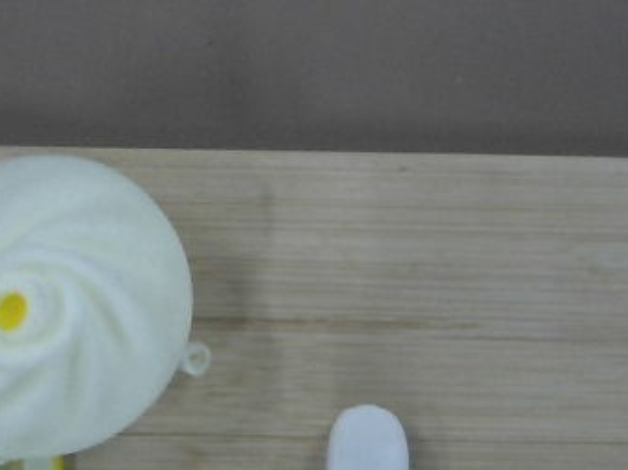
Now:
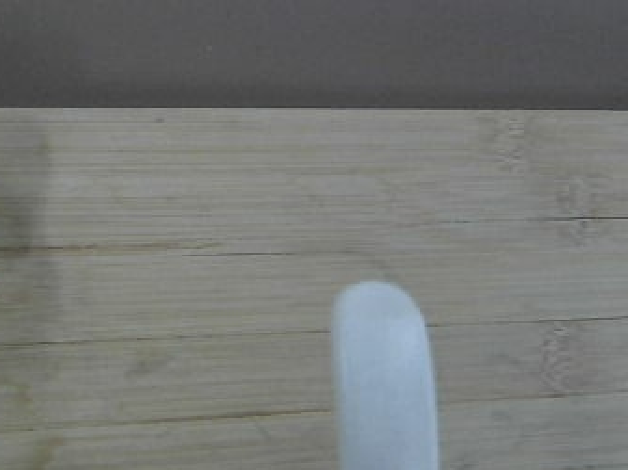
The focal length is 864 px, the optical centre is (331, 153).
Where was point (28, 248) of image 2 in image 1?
[246, 319]
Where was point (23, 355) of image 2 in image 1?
[236, 451]
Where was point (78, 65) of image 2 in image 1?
[304, 100]
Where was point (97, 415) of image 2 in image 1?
out of view
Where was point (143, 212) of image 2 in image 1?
[382, 282]
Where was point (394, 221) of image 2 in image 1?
out of view
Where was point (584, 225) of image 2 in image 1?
out of view
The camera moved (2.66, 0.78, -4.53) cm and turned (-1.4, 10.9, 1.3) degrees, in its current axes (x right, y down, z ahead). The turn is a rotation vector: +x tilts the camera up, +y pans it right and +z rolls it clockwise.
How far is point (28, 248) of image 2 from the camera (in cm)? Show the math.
Match in image 1: (246, 319)
Lens distortion: small
Corrected for the turn = (246, 319) rotated by (1.4, -10.9, -1.3) degrees = (79, 307)
Shift in y = 307 - 248 = 59 px
Pixels from centre = 307 - 153 = 154 px
Depth = (focal length × move down - pixels from centre × move ahead) / shift = (864 × 0.78 - 154 × (-4.53)) / 59 = (673.92 - (-697.62)) / 59 = 1371.54 / 59 = 23.2 cm
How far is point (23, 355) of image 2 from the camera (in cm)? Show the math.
Match in image 1: (236, 451)
Lens distortion: small
Corrected for the turn = (236, 451) rotated by (1.4, -10.9, -1.3) degrees = (72, 443)
Shift in y = 443 - 355 = 88 px
Pixels from centre = 443 - 153 = 290 px
Depth = (focal length × move down - pixels from centre × move ahead) / shift = (864 × 0.78 - 290 × (-4.53)) / 88 = (673.92 - (-1313.7)) / 88 = 1987.62 / 88 = 22.6 cm
